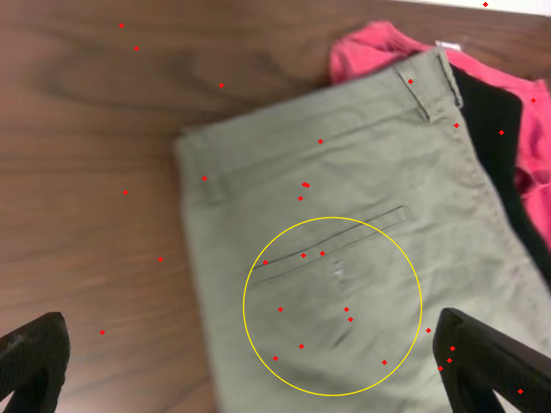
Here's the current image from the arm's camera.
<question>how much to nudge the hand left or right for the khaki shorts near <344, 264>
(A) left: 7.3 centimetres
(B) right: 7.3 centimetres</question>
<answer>B</answer>
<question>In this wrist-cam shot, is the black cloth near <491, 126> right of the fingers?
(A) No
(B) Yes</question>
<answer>B</answer>
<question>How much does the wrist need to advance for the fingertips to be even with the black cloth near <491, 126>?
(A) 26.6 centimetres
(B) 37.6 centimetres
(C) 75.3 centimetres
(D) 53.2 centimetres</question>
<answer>A</answer>
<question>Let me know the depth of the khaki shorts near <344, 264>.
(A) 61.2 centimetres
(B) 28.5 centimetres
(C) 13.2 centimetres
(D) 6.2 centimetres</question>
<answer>B</answer>
